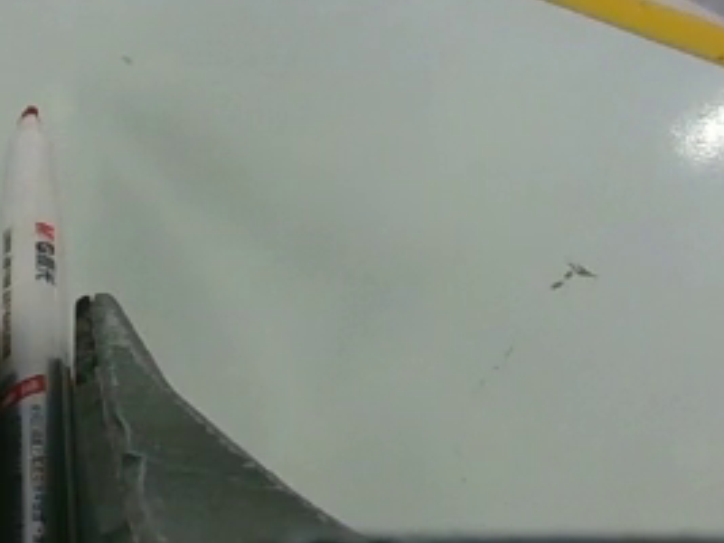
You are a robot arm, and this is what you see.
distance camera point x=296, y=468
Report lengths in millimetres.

Approximately 256mm.

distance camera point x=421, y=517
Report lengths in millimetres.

Approximately 257mm.

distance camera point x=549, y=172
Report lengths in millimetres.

Approximately 233mm.

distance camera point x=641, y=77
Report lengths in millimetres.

Approximately 227mm.

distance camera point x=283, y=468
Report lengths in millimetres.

Approximately 257mm.

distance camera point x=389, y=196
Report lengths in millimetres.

Approximately 237mm.

